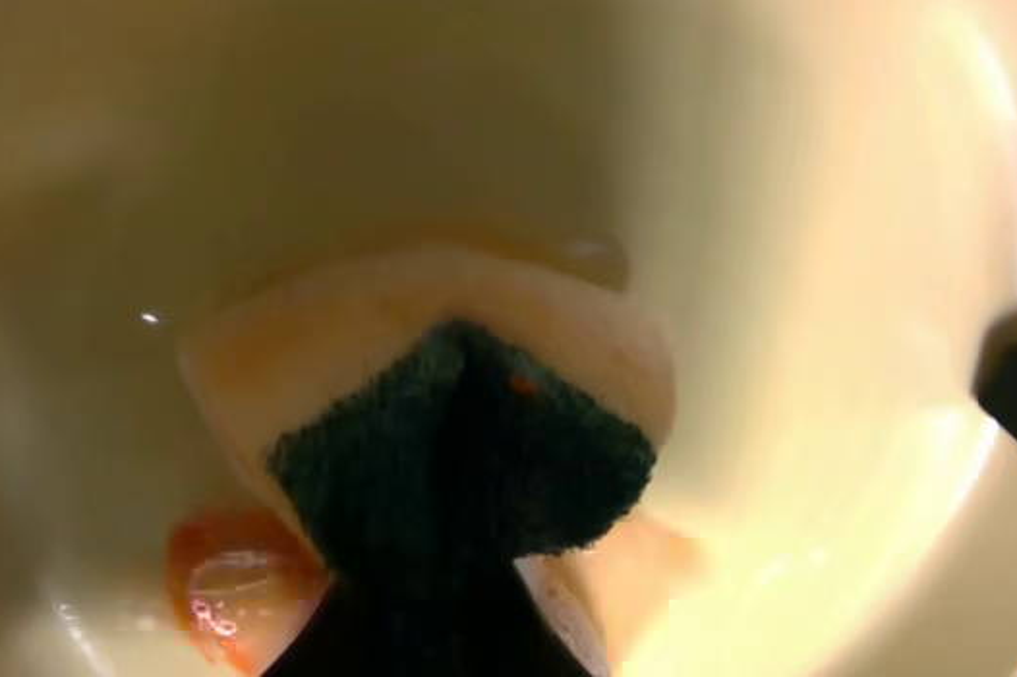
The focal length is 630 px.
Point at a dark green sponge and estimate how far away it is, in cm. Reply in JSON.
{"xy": [466, 467], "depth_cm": 8.0}
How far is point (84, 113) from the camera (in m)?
0.072
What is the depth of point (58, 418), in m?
0.084
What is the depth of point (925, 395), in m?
0.112
